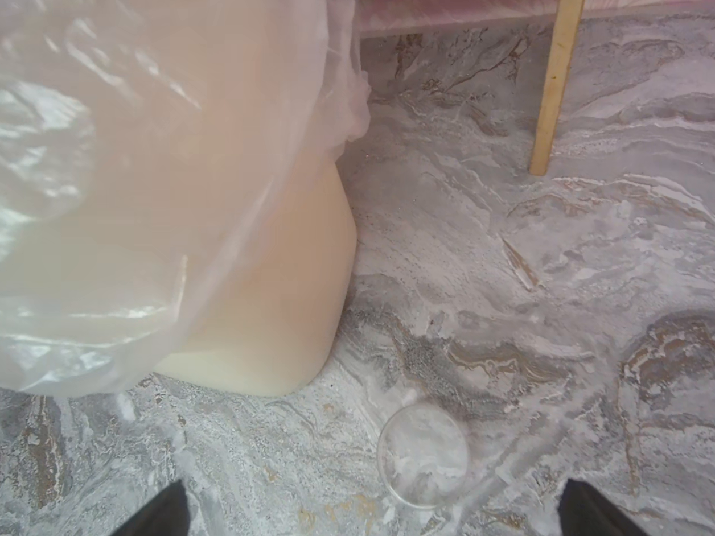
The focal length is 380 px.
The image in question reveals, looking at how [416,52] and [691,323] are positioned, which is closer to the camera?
[691,323]

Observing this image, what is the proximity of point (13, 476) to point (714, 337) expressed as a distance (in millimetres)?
583

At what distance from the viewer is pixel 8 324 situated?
9.8cm

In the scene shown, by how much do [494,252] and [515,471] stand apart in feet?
0.53

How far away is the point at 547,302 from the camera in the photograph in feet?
0.98

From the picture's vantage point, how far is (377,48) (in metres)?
0.50

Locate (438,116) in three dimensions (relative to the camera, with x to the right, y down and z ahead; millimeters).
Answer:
(89, -152, 422)

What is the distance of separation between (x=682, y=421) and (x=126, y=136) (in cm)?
32.8

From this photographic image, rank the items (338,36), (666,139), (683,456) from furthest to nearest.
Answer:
(666,139), (683,456), (338,36)

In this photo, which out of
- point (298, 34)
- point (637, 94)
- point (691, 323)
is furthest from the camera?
point (637, 94)

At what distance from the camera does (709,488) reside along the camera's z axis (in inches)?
8.67

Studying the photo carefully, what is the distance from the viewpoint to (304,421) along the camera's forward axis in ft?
1.00

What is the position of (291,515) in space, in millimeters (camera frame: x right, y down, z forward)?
(-48, 169, 274)

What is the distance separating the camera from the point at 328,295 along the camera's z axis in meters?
0.29

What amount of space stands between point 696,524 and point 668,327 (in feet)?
0.39

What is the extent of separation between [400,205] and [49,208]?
12.50 inches

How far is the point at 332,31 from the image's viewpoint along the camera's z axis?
0.459 feet

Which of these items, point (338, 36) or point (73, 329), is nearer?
point (73, 329)

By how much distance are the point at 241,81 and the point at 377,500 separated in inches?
10.17

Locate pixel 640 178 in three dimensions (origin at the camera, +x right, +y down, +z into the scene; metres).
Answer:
(0.246, -0.072, 0.327)

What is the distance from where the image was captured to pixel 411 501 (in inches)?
10.17

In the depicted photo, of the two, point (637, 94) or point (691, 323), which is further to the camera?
point (637, 94)

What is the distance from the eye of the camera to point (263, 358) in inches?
9.39
